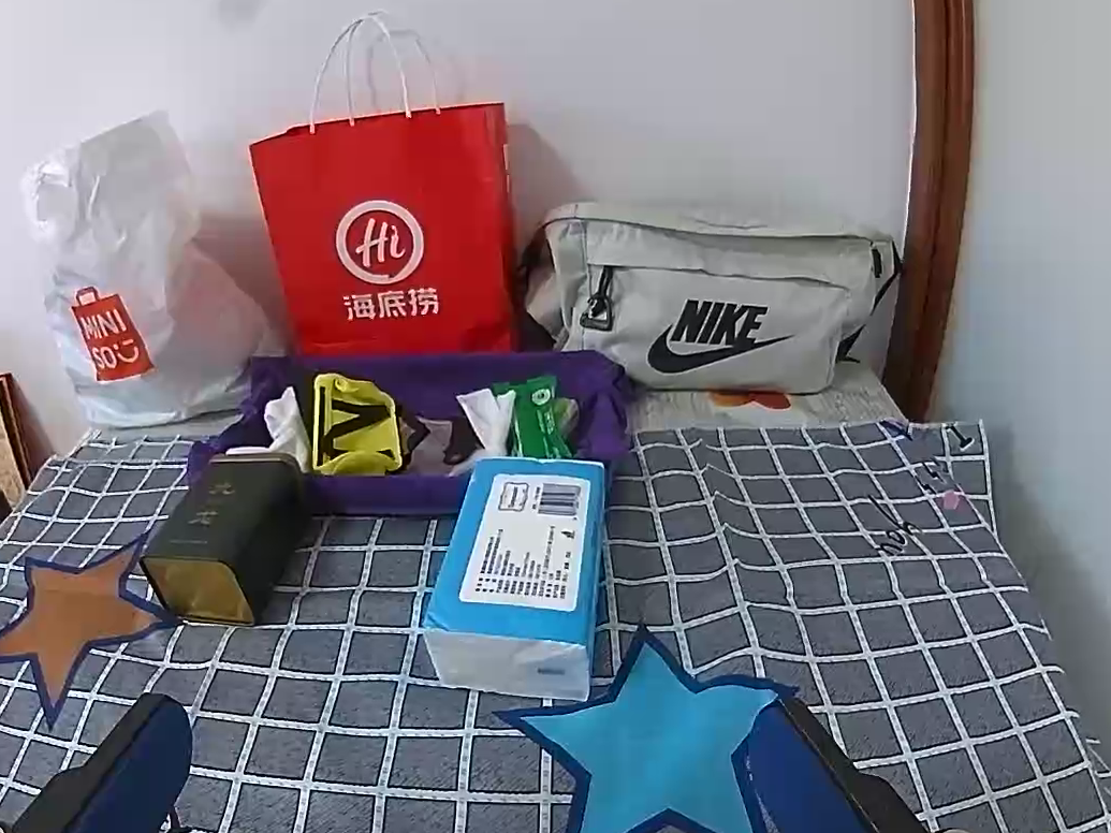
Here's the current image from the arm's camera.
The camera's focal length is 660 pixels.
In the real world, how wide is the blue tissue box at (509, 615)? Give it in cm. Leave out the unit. 9.0
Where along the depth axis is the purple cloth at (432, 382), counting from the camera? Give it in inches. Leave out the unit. 25.5
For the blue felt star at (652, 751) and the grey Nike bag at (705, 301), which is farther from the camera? grey Nike bag
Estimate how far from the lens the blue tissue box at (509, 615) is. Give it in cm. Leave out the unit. 34.8
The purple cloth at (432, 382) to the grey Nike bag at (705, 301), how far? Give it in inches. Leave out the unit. 10.9
